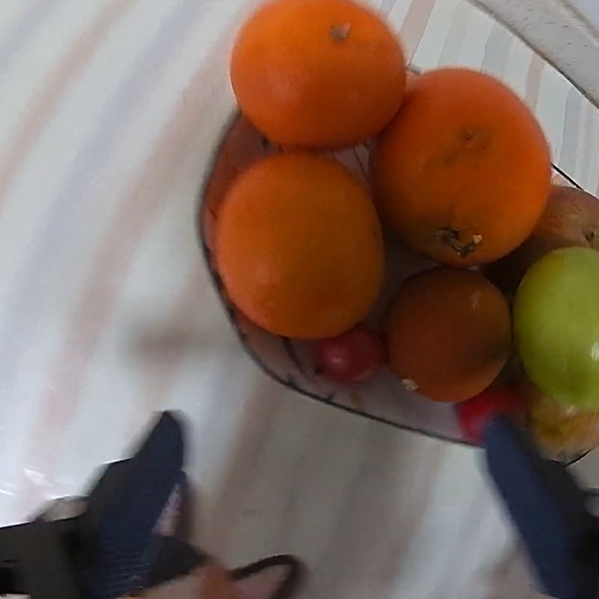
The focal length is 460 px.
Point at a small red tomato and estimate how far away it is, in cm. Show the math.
Location: (352, 358)
Endpoints: (320, 369), (383, 344)
Apparent span = sqrt((383 - 320)**2 + (369 - 344)**2) = 68 px
Physical span ~ 2.7 cm
Depth = focal length * physical span / apparent span = 460 * 2.7 / 68 = 18.3 cm
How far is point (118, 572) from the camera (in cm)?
6.8
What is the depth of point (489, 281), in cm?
19.6
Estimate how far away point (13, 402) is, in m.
0.15
